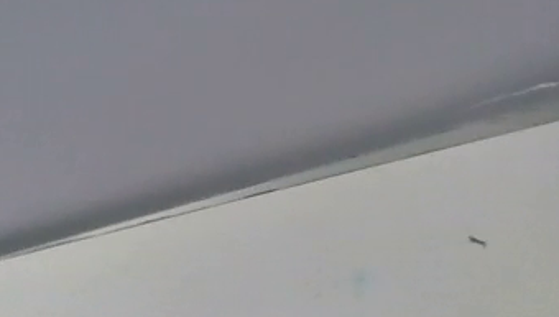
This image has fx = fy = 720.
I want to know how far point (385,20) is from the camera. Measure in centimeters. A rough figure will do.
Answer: approximately 38 cm
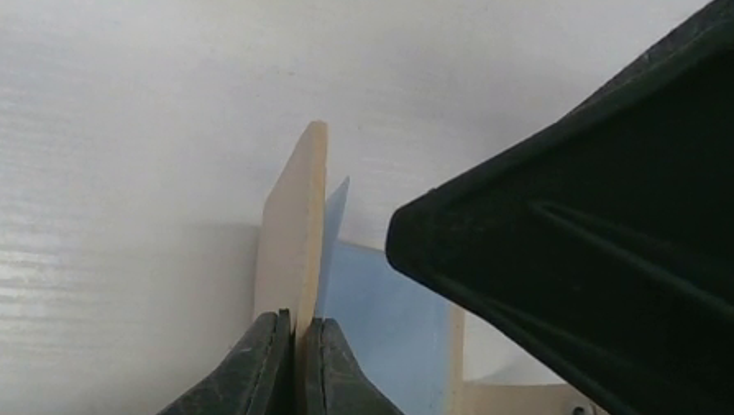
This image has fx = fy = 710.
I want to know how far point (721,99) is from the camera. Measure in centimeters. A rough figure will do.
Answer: approximately 10 cm
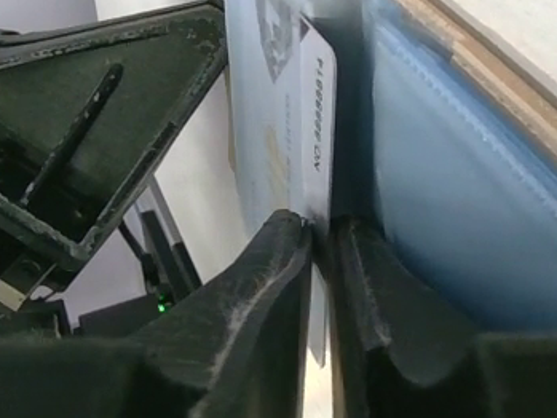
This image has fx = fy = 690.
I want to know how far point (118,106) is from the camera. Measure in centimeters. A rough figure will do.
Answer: approximately 20 cm
